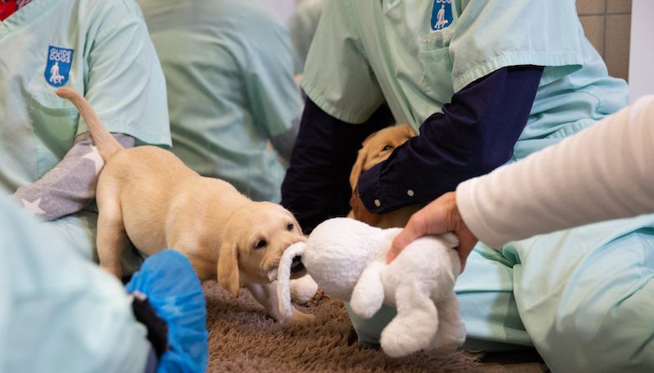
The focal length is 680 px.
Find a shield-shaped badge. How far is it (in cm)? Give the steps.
Pixel: (58, 65)
Endpoints: (55, 86), (61, 47)
Apparent span = sqrt((61 - 55)**2 + (86 - 47)**2) = 39 px
True span ~ 7.9 cm
Distance = focal length * true span / apparent span = 680 * 7.9 / 39 = 137.7 cm
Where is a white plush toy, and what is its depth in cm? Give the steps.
Pixel: (384, 283)
Endpoints: (293, 244), (465, 326)
Apparent span = sqrt((465 - 293)**2 + (326 - 244)**2) = 191 px
True span ~ 23.6 cm
Distance = focal length * true span / apparent span = 680 * 23.6 / 191 = 84.0 cm
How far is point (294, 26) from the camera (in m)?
1.727
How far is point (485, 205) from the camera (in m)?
0.818
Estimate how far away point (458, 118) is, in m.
1.107
